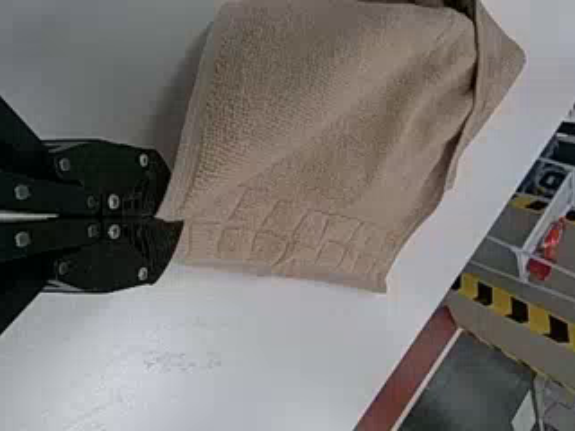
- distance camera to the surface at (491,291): 2.03 metres.
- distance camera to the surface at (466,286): 2.14 metres.
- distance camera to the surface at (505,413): 4.95 metres.
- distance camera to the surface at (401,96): 0.30 metres.
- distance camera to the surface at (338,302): 0.40 metres.
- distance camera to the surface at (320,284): 0.38 metres.
